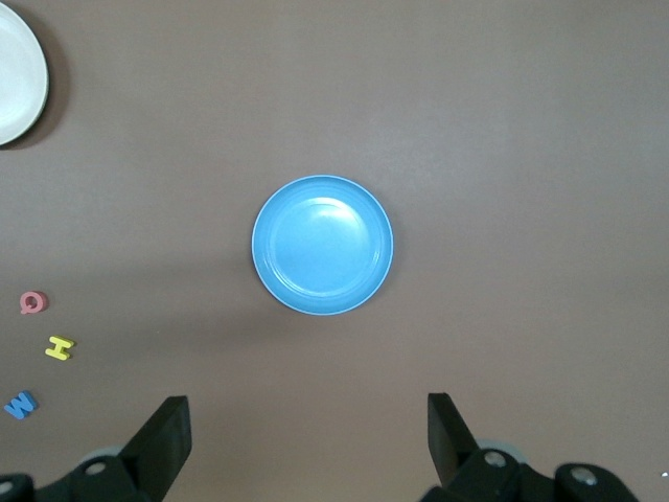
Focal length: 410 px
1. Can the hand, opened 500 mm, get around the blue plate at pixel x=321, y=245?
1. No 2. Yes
2
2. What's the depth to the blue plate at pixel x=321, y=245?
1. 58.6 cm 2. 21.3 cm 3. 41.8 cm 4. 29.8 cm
1
